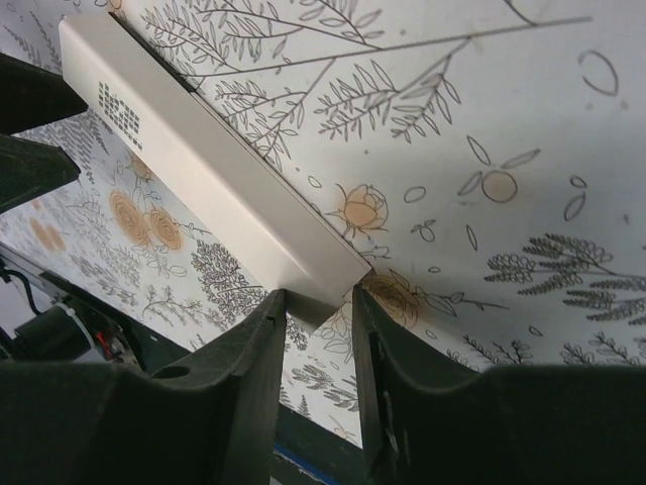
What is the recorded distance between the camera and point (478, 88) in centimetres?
9.9

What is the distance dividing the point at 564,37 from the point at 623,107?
0.064ft

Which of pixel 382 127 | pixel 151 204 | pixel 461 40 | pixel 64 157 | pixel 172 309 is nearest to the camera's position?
pixel 461 40

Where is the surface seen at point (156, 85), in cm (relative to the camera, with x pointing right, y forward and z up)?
(-6.4, 15.1, 6.2)

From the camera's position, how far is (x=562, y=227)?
0.339 feet

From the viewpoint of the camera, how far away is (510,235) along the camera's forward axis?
0.113 m

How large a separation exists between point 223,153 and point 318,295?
0.063 metres

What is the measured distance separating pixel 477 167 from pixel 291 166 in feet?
0.226

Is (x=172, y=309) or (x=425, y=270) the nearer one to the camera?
(x=425, y=270)

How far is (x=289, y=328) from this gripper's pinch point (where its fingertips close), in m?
0.065

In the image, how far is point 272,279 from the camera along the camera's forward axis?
0.148m

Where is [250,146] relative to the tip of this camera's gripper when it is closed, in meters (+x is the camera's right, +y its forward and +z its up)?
(-0.027, 0.009, 0.059)

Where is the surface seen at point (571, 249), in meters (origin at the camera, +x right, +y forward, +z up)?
(0.066, 0.104, -0.001)

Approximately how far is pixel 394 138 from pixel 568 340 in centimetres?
8.0

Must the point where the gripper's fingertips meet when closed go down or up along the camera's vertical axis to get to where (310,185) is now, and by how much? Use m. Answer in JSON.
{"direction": "up", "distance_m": 0.042}

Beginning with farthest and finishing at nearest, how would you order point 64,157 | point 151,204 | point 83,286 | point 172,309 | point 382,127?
point 83,286, point 172,309, point 151,204, point 64,157, point 382,127

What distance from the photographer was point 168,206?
0.721 feet

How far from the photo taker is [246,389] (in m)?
0.071

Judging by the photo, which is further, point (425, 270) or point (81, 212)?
point (81, 212)

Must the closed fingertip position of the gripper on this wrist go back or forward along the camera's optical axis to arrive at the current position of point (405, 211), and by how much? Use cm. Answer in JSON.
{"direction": "back", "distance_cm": 2.0}

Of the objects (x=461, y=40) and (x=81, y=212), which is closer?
(x=461, y=40)

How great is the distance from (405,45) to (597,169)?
2.22 inches

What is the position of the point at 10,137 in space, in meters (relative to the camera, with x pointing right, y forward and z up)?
(-0.110, 0.138, 0.038)

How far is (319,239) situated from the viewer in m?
0.144

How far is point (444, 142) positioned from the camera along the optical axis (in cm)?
11.1

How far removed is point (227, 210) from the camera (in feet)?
0.468

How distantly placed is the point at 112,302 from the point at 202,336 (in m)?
0.141
